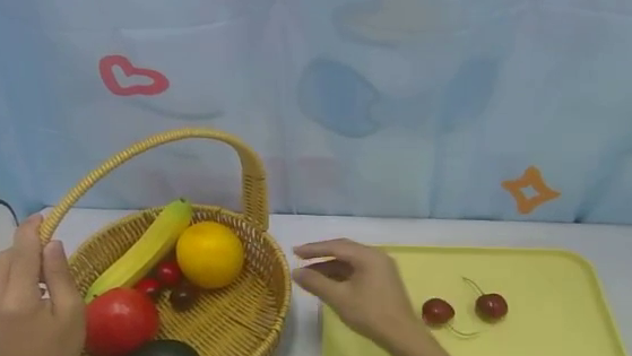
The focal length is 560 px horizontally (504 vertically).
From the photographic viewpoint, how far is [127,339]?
1.807 feet

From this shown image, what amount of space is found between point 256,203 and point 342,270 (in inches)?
5.38

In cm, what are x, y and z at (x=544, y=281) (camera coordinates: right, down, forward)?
(26.3, 13.4, 66.2)

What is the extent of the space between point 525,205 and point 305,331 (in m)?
0.320

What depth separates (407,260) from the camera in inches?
26.57

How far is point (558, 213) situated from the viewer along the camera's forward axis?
0.746 metres

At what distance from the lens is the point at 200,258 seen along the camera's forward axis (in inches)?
23.75

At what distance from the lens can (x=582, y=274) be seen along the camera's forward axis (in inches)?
26.23

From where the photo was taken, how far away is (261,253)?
25.29 inches

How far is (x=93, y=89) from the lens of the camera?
1.871ft

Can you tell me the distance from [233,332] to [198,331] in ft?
0.131

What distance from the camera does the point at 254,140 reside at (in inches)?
25.78

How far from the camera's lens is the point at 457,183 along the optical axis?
0.692m

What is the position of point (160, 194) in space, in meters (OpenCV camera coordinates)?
(-0.202, 0.025, 0.709)

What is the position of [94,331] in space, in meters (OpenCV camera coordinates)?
(-0.226, 0.174, 0.543)
